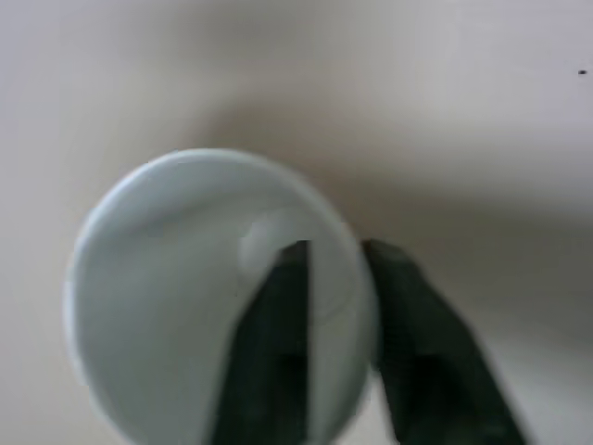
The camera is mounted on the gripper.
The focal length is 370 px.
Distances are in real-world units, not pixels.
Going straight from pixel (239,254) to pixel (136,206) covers 0.06 meters.
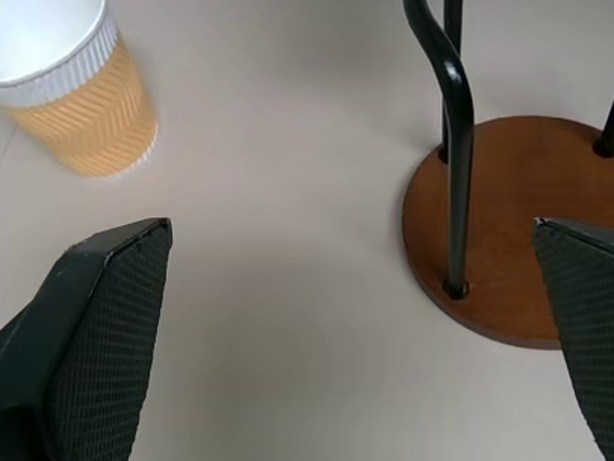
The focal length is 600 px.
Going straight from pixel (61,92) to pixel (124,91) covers 0.03 meters.
